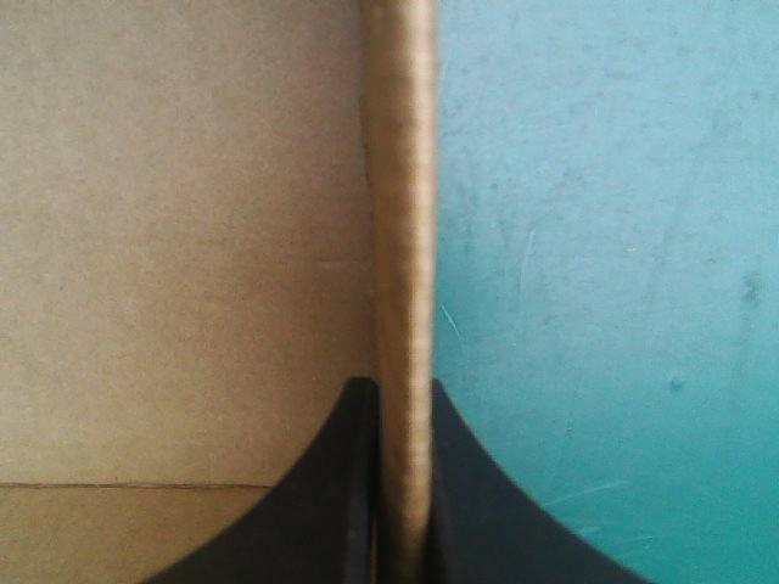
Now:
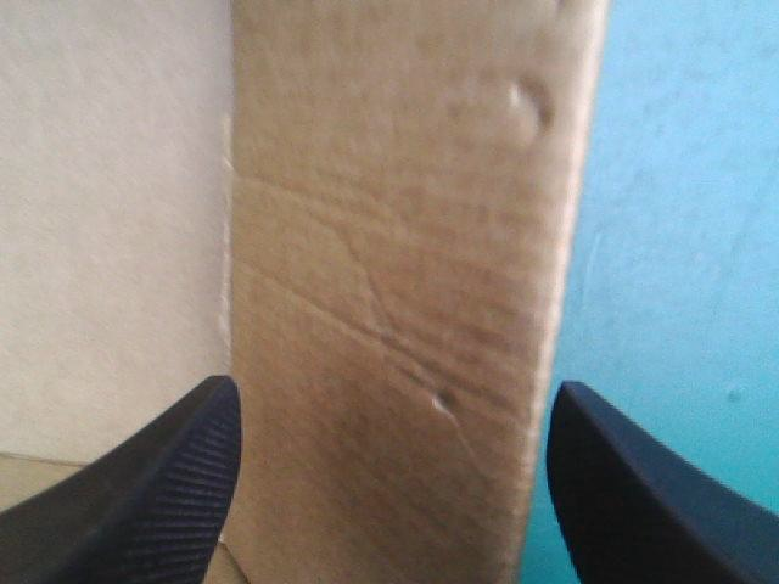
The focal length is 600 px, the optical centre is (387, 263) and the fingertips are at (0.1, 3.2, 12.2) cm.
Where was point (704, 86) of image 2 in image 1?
[625, 86]
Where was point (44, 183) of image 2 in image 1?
out of view
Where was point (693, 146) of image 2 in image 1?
[619, 143]
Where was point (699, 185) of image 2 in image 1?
[627, 180]
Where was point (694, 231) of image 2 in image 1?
[625, 225]
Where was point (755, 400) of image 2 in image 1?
[696, 388]
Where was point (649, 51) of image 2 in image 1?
[570, 53]
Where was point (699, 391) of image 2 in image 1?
[640, 381]
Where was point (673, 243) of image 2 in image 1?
[606, 238]
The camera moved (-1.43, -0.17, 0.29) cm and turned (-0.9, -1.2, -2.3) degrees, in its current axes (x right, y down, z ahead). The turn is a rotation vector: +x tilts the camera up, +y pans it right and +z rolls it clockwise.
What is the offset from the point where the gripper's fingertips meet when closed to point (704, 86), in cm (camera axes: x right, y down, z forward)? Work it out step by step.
Match in image 1: (625, 86)
Lens distortion: small
Corrected for the turn = (625, 86) rotated by (0.9, 1.2, 2.3) degrees = (648, 84)
Disparity in x = 648 − 704 = -56 px
Pixels from centre = 648 − 387 = 261 px
Depth = (focal length × move right − pixels from centre × move ahead) / disparity = (600 × (-1.43) − 261 × 0.29) / (-56) = (-858 − 75.69) / (-56) = -933.69 / (-56) = 16.7 cm
Right of the camera = (x − centre x) × depth / focal length = (704 − 387) × 16.7 / 600 = 8.8 cm
Down from the camera = (y − centre y) × depth / focal length = (86 − 263) × 16.7 / 600 = -4.9 cm
From the fingertips = (right, down, depth) − fingertips = (8.8, -4.9, 16.7) − (0.1, 3.2, 12.2) = (8.7, -8.1, 4.5) cm
If I closed now, would that point be between the fingertips? no
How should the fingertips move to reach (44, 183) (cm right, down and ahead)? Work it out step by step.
Match in image 1: out of view, so can't triangulate
Depth by eye ≈ 18.0 cm
Right of the camera = (x − centre x) × depth / focal length = (44 − 387) × 18.0 / 600 = -10.3 cm
Down from the camera = (y − centre y) × depth / focal length = (183 − 263) × 18.0 / 600 = -2.4 cm
From the fingertips = (right, down, depth) − fingertips = (-10.3, -2.4, 18.0) − (0.1, 3.2, 12.2) = (-10.4, -5.6, 5.8) cm
If I closed now, would that point be between the fingertips? no
